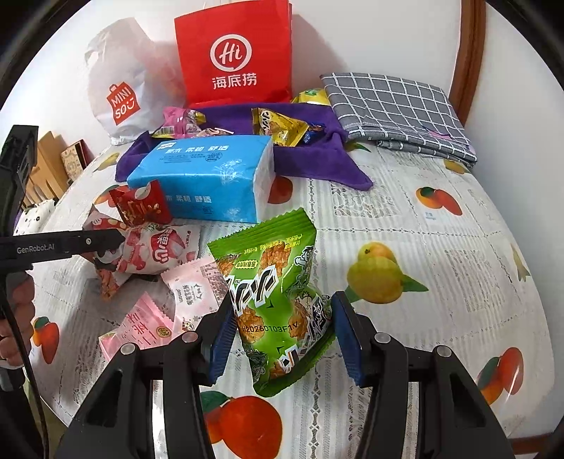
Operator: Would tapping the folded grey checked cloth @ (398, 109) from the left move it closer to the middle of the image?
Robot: no
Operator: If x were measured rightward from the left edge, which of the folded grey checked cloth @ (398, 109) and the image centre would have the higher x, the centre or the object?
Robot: the object
